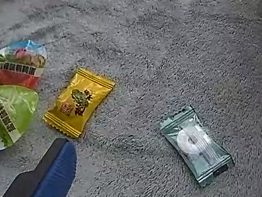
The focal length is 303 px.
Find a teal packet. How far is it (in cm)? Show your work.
Pixel: (195, 145)
Endpoints: (180, 156), (208, 134)
Apparent size = √((208 − 180)² + (156 − 134)²) = 36 px
Physical size ≈ 2.1 cm
Distance from the camera = focal length × physical size ÷ apparent size = 303 × 2.1 ÷ 36 = 17.7 cm
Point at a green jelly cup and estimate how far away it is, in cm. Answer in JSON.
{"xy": [2, 117], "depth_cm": 16.7}
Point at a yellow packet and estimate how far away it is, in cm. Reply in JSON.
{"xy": [78, 104], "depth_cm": 18.3}
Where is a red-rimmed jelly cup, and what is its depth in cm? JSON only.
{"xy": [19, 64], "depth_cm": 19.1}
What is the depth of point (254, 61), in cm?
21.2
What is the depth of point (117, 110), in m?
0.190
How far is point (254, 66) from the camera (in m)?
0.210
